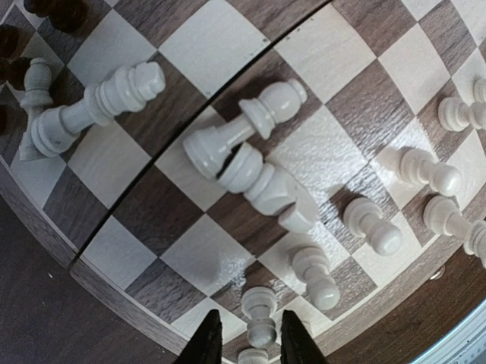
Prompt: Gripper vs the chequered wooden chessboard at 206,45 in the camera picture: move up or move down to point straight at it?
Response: up

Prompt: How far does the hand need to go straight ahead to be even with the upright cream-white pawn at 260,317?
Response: about 0.5 cm

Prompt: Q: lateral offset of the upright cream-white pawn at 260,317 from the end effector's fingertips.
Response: right: 0.3 cm

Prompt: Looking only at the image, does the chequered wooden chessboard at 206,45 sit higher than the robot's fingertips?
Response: yes

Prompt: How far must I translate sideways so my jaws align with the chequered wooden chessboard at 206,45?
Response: left: 1.7 cm

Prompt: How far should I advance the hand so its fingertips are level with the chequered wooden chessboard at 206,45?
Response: about 3.1 cm

